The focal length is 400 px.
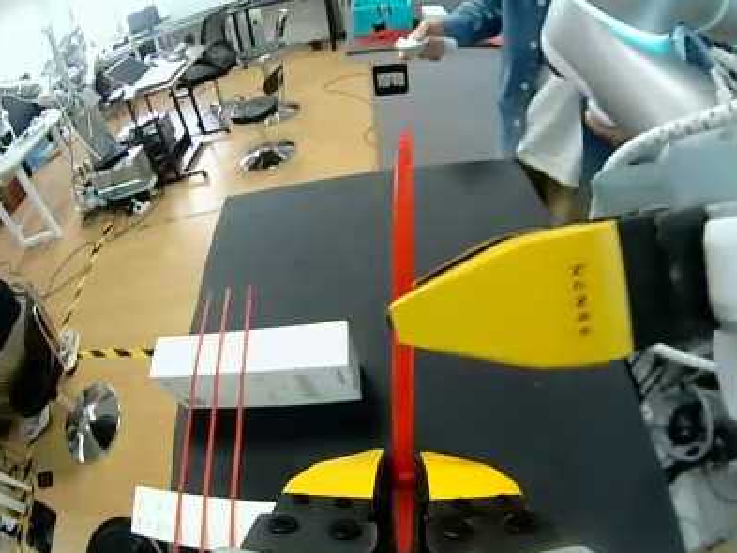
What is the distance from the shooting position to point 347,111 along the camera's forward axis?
9.366 ft

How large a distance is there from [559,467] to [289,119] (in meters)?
3.031

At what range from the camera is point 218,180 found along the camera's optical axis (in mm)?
2454

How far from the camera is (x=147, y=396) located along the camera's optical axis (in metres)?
1.441

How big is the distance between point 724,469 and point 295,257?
4.399 feet

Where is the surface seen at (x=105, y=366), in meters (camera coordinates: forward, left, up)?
(1.559, 1.262, -0.414)

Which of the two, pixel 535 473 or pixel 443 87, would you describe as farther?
pixel 443 87

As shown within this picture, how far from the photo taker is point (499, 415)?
0.489 meters

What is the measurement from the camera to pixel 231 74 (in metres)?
3.908

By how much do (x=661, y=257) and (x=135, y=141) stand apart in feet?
9.786

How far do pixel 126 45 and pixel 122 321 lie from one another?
4.312 m

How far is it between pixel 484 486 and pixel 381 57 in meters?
1.794

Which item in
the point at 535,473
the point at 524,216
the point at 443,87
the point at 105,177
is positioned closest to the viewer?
the point at 535,473

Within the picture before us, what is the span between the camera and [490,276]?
0.078 meters

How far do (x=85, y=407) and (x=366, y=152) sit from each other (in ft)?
7.033

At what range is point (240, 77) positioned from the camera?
376.6 centimetres

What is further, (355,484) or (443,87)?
(443,87)

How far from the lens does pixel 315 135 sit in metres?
2.671

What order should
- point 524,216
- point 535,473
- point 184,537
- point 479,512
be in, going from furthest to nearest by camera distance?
point 524,216 > point 535,473 > point 184,537 > point 479,512

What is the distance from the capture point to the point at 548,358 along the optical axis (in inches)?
2.86

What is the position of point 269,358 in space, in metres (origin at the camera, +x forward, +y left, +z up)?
(0.466, 0.122, -0.099)

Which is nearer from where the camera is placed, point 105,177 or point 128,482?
point 128,482

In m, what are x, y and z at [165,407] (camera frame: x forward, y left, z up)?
(1.397, 0.830, -0.519)
